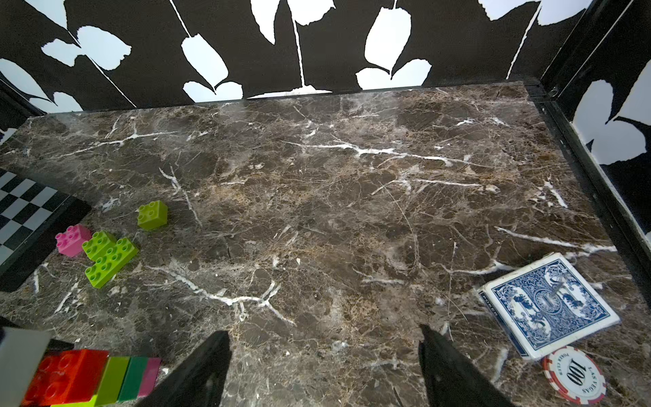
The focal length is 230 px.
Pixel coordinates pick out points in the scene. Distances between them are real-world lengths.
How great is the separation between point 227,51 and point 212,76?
0.070 meters

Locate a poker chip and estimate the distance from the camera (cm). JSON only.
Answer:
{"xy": [574, 375], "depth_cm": 20.4}

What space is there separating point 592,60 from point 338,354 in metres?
0.570

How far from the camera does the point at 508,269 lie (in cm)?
25.9

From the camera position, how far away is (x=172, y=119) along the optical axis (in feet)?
1.596

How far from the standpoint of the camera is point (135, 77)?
0.511 metres

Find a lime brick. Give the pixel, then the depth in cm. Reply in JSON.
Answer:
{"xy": [153, 214], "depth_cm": 33.7}

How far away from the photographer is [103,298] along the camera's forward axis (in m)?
0.306

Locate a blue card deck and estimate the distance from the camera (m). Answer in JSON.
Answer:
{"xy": [548, 306], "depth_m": 0.220}

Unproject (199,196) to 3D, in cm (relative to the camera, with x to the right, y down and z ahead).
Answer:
(-20.0, -1.9, 37.1)

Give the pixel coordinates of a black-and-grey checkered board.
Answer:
[21,211]

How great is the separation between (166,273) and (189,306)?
0.062m

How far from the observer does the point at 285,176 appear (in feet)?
1.211

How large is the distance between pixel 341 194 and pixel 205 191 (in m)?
0.224

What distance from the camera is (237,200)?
1.174 feet

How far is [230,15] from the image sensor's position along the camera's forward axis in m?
0.401

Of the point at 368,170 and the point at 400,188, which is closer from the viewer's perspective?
the point at 400,188

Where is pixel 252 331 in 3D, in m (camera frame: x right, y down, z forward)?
(-0.081, 0.131, 0.262)

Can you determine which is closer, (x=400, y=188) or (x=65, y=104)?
(x=400, y=188)

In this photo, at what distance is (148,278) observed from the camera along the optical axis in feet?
1.023

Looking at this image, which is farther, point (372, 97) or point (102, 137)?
point (102, 137)

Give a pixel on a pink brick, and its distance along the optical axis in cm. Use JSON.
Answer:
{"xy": [72, 239], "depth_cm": 33.3}
